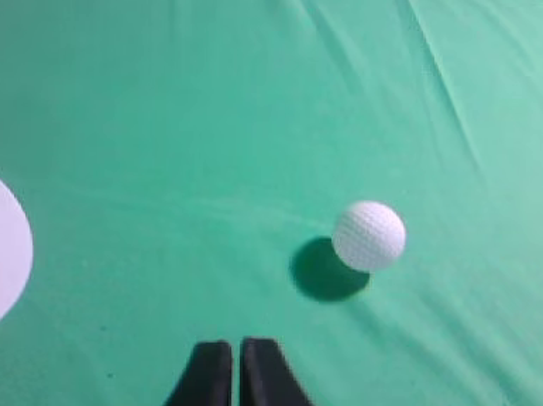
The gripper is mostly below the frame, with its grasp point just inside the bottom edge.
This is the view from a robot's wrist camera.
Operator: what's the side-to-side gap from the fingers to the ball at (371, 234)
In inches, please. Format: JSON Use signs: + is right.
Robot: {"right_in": 2.9}
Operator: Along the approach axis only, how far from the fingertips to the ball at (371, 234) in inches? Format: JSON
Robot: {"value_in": 9.7}
